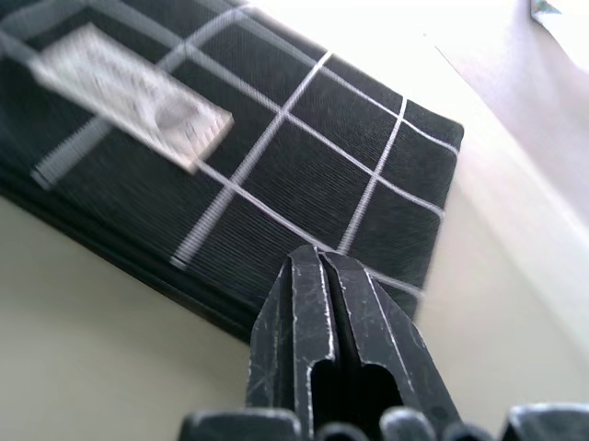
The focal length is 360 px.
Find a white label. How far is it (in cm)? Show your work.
Pixel: (86, 66)
Opposite edges: (52, 45), (213, 148)
Size in pixels = sqrt((213 - 52)**2 + (148 - 45)**2) = 191 px
Actual size ~ 5.5 cm
Depth = focal length * actual size / size in pixels = 360 * 5.5 / 191 = 10.4 cm
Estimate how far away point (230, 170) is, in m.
0.110
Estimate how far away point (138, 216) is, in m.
0.094
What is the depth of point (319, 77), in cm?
14.1
